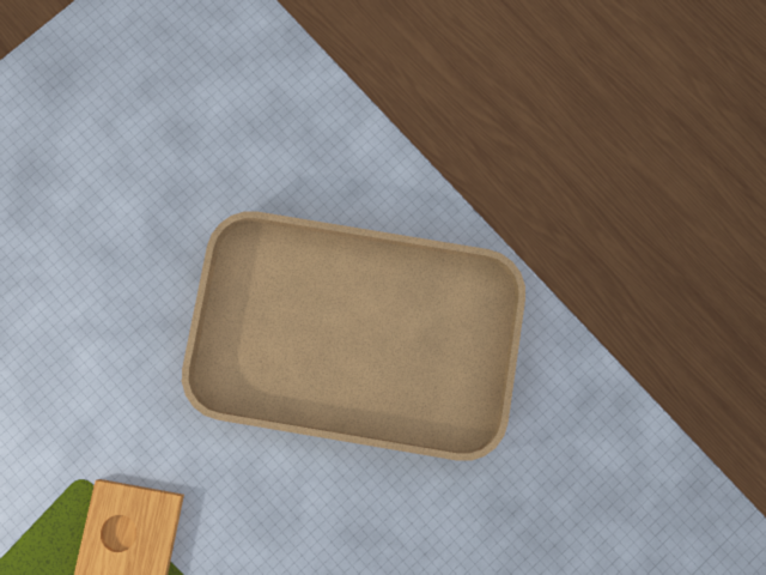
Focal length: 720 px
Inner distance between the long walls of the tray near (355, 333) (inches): 8.2 inches
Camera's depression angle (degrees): 82 degrees
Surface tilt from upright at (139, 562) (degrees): 90 degrees
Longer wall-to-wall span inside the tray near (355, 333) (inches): 13.0 inches
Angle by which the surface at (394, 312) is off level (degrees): 0 degrees
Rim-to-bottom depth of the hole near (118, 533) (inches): 0.3 inches
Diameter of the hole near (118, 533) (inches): 1.5 inches
